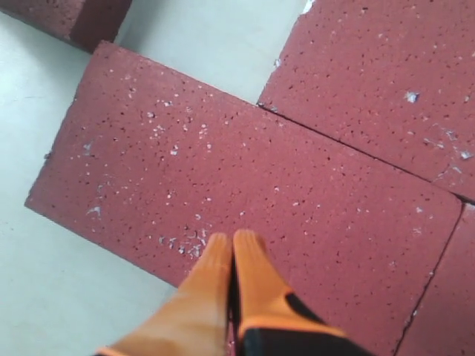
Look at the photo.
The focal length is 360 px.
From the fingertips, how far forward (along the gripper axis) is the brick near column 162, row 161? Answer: 11.1 cm in the pointing direction.
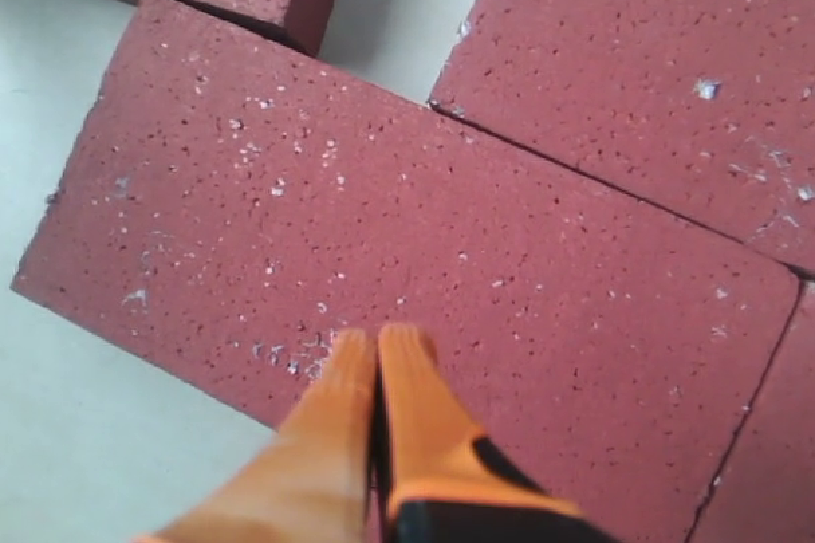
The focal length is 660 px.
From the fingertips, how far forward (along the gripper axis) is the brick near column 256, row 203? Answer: 11.2 cm in the pointing direction.
